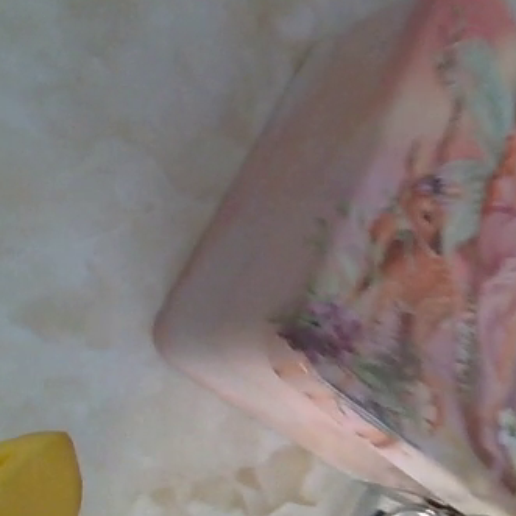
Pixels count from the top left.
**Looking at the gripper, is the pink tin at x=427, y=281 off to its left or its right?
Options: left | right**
right

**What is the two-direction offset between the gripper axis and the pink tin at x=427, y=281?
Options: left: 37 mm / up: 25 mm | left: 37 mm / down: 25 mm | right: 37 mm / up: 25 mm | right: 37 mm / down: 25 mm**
right: 37 mm / down: 25 mm

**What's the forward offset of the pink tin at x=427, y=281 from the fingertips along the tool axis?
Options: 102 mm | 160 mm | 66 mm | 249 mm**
102 mm

